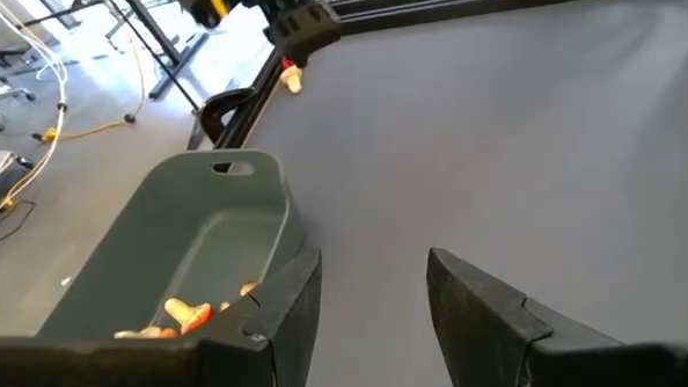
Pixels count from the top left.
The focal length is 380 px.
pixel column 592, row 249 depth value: 0.25 m.
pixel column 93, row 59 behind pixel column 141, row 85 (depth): 0.66 m.
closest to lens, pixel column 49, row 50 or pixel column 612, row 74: Pixel column 612, row 74.
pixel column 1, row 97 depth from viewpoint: 3.23 m.
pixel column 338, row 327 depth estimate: 0.27 m.
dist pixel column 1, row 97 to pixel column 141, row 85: 1.68 m.
